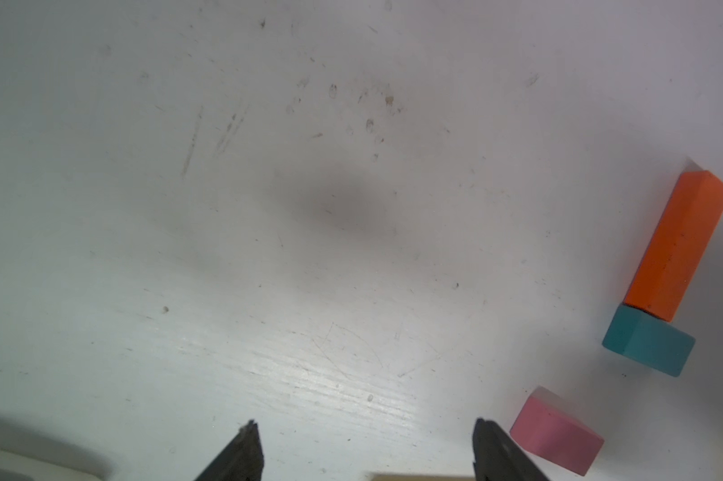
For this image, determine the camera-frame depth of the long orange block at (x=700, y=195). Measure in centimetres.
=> 18.8 cm
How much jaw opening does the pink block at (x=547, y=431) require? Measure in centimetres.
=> 3.1 cm
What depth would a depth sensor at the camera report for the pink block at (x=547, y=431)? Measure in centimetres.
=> 19.0 cm
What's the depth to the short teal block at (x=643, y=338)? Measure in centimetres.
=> 19.5 cm
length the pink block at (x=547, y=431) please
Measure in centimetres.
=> 5.9 cm
